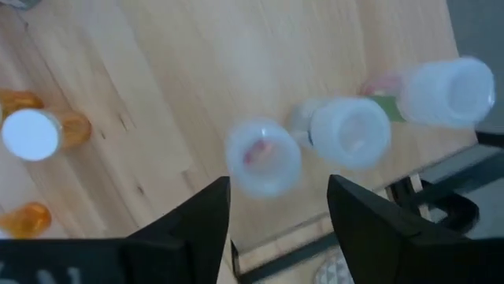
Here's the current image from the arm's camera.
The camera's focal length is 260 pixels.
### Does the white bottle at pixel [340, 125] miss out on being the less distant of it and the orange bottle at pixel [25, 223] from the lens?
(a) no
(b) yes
(a) no

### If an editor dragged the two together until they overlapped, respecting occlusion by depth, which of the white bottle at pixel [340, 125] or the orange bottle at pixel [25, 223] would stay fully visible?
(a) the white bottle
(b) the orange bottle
(a) the white bottle

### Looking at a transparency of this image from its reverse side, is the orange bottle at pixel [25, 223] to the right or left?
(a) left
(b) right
(b) right

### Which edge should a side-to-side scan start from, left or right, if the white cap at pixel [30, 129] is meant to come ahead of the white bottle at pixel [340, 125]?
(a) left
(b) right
(a) left

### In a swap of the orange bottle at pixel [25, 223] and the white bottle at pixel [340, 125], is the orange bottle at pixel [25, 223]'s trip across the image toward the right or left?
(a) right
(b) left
(a) right

